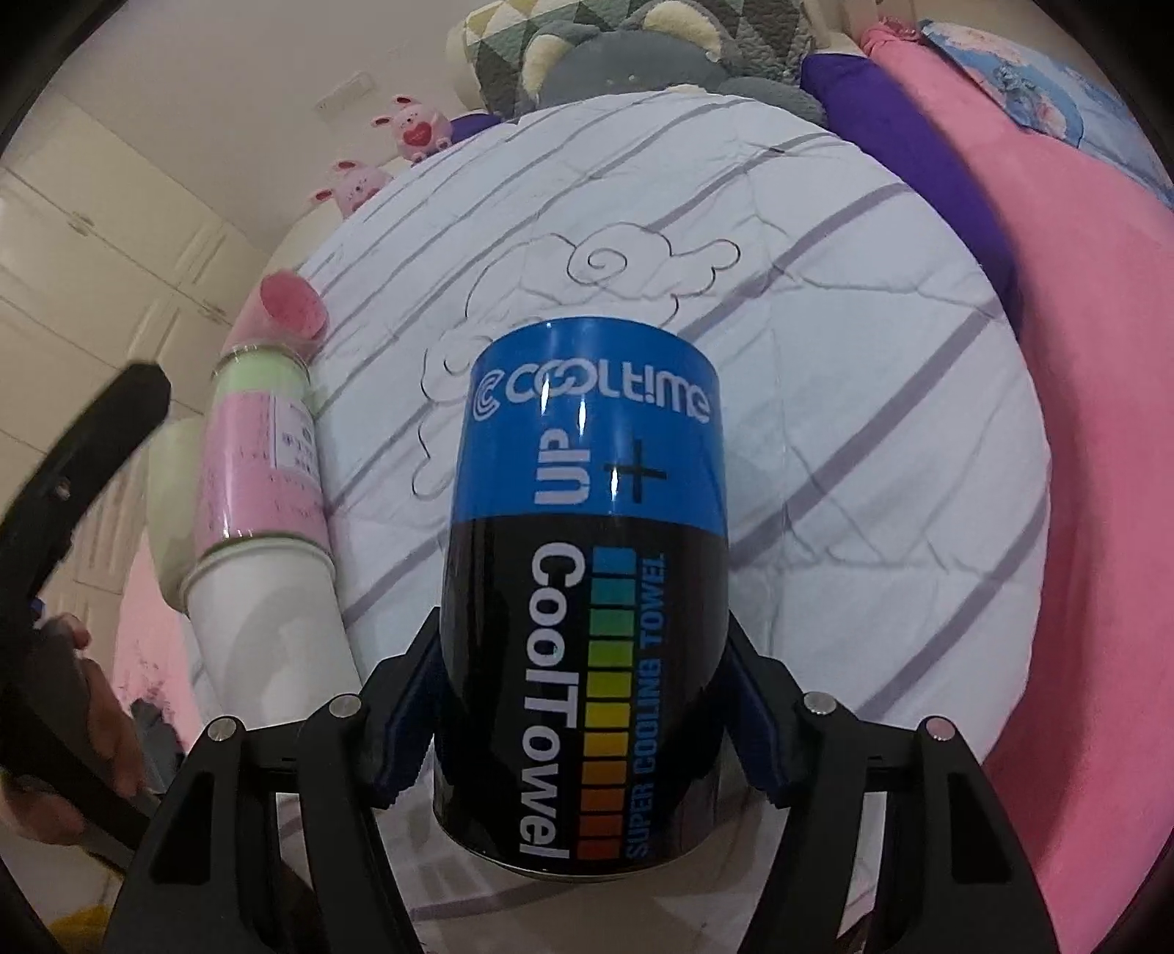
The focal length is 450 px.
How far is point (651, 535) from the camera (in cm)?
7.7
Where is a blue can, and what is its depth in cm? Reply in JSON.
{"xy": [585, 601], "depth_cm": 7.2}
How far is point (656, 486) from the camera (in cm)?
7.9
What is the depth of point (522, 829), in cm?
6.2
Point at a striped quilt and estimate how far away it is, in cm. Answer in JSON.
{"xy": [886, 448], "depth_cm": 10.7}
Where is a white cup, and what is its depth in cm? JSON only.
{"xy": [263, 604], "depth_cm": 12.4}
